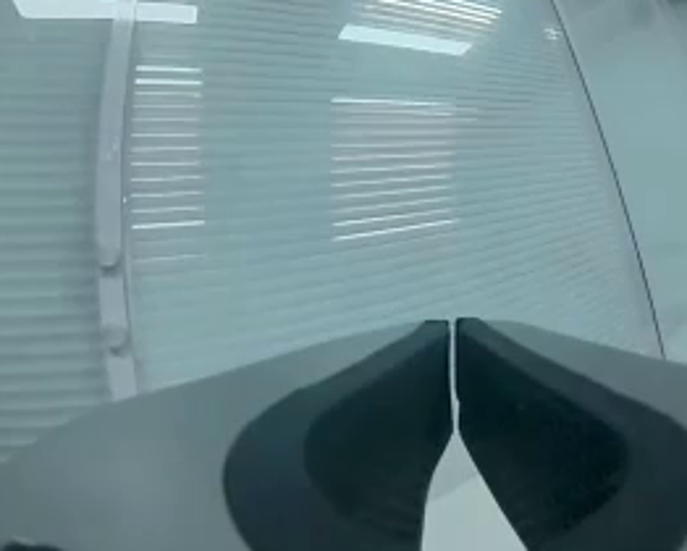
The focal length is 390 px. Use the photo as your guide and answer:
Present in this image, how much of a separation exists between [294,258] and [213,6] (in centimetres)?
43.2

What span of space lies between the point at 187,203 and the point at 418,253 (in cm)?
35.6

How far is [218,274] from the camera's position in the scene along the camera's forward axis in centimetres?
55.7

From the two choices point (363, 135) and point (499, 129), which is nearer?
point (363, 135)

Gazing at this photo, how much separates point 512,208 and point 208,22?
0.651 m

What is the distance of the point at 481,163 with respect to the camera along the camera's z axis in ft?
2.331

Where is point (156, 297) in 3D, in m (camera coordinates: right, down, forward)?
(-0.241, 0.037, 0.531)

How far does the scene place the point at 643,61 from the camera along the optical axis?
102.3 centimetres

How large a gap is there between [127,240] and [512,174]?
0.678 meters

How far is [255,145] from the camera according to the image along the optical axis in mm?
580

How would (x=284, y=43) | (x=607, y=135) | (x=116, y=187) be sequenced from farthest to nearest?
(x=607, y=135) → (x=284, y=43) → (x=116, y=187)

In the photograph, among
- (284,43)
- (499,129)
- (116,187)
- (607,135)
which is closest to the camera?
(116,187)

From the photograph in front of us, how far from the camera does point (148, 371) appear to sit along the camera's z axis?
522mm

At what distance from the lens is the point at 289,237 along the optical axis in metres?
0.590

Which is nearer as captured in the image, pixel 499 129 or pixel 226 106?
pixel 226 106

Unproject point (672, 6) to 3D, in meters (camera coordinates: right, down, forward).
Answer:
(1.736, -1.349, 1.277)

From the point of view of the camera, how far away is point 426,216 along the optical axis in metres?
0.662

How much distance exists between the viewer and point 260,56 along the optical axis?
0.585 meters

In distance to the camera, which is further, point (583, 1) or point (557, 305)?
point (583, 1)

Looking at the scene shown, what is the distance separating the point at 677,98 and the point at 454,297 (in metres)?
1.373

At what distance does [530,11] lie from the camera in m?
0.819

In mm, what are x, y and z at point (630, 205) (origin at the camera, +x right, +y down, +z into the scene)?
(750, -141, 861)

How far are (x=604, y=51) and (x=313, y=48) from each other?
3.248 ft
